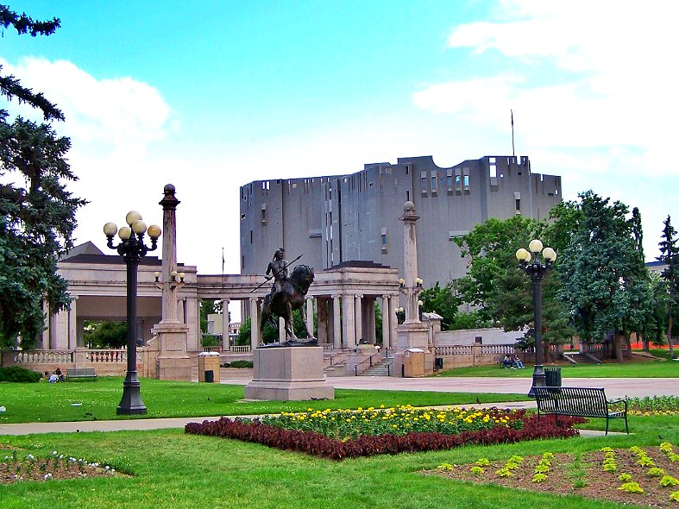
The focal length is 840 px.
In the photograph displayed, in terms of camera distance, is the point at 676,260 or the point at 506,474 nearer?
the point at 506,474

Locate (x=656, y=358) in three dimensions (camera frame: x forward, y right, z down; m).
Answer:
(68.71, 25.94, 8.52)

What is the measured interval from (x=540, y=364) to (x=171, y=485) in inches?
709

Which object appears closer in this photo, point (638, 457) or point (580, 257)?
point (638, 457)

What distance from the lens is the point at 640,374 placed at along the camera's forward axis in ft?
150

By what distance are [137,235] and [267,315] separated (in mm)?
6425

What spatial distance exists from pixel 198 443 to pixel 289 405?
9.19m

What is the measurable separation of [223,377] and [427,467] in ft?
169

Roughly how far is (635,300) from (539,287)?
40.3 meters

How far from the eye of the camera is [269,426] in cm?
1725

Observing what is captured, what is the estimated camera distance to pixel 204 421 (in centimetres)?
1934

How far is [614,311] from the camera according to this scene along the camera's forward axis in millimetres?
64239

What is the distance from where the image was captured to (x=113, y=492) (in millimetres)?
11082

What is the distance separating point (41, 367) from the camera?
2169 inches

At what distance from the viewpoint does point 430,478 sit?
459 inches

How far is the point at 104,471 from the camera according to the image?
12.8 meters

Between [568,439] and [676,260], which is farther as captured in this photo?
[676,260]

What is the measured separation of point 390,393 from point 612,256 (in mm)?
40099

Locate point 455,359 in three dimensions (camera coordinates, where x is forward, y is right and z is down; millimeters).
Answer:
(65385, 9067, 8163)

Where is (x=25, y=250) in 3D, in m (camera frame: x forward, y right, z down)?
(22.58, -8.39, -0.10)

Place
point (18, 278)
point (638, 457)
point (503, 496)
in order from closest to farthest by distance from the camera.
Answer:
1. point (503, 496)
2. point (638, 457)
3. point (18, 278)

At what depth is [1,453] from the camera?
1478cm

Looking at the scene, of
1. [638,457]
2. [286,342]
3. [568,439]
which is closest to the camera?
[638,457]
